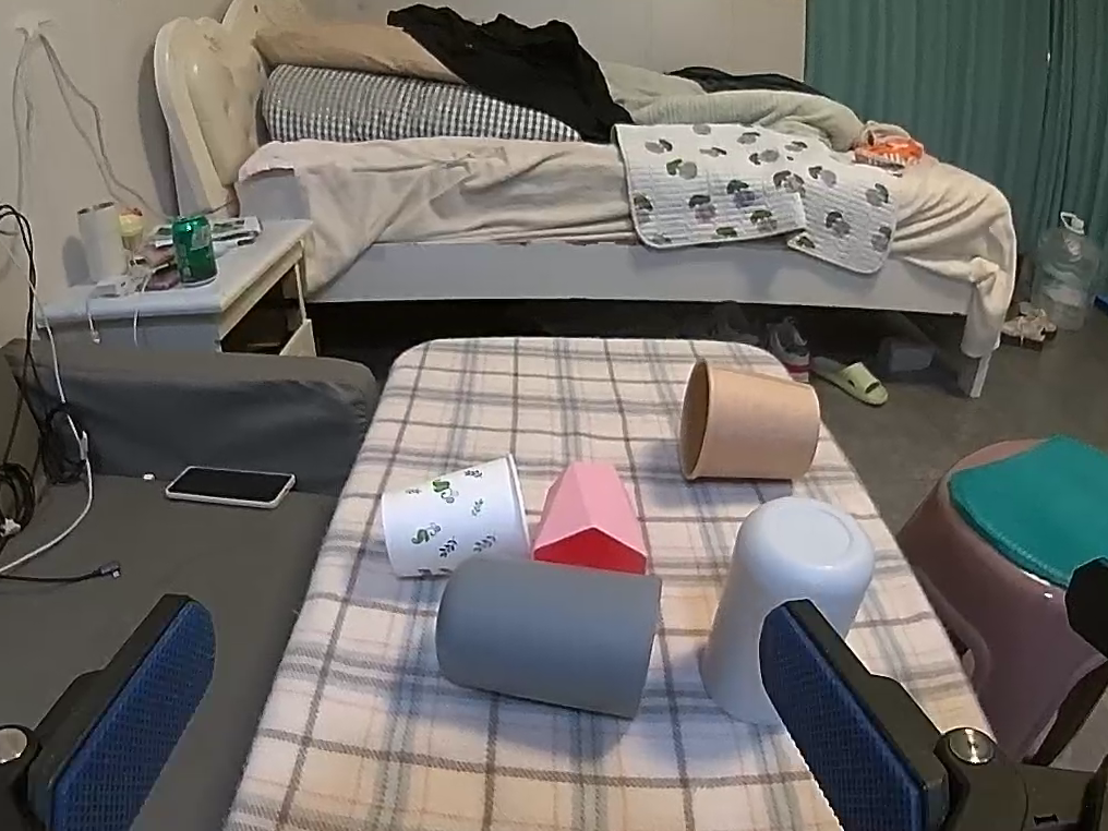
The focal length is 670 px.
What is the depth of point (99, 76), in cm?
107.3
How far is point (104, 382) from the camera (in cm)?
79.2
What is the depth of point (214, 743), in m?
0.496
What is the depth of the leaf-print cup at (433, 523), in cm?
38.2
